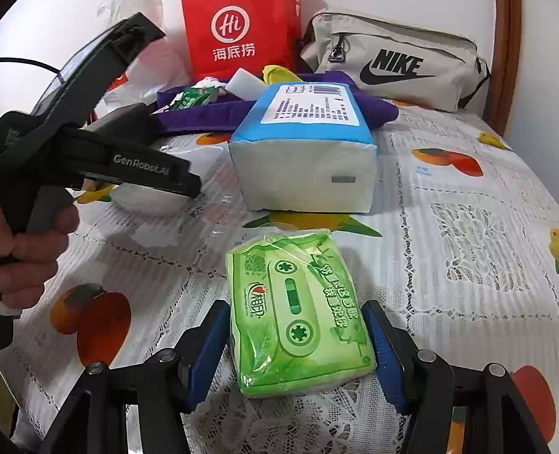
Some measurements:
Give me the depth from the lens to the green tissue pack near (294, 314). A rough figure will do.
96 mm
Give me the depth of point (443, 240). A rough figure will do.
143 mm
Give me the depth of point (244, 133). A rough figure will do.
150 mm
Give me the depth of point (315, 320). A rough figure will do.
93 mm
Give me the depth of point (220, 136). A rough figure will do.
291 mm
